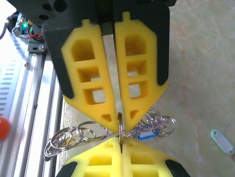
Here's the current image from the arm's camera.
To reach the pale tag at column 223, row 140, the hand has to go right.
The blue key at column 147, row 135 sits 19 cm from the gripper's fingertips.
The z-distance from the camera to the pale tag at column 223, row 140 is 28 cm.
